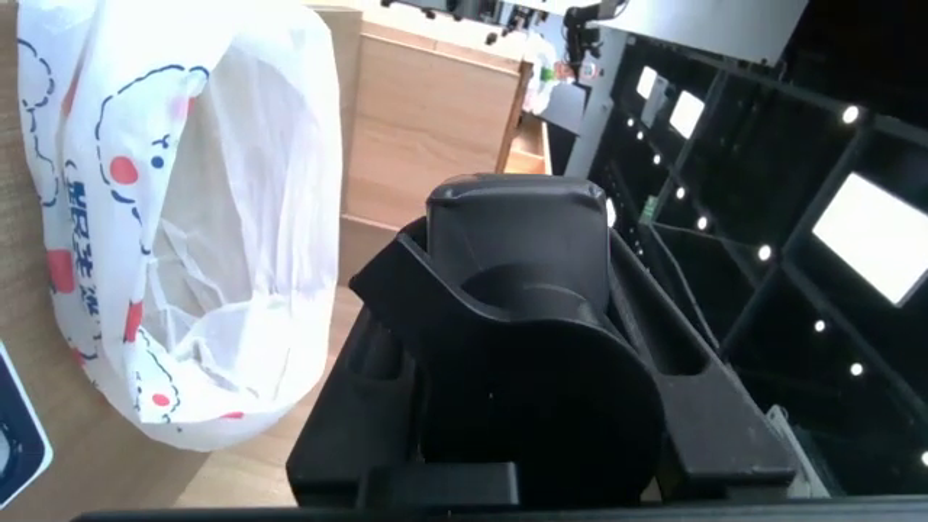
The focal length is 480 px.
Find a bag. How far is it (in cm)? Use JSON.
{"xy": [189, 231], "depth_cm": 40.8}
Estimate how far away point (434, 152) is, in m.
0.78
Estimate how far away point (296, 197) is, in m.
0.42
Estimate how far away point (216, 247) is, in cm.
44.0
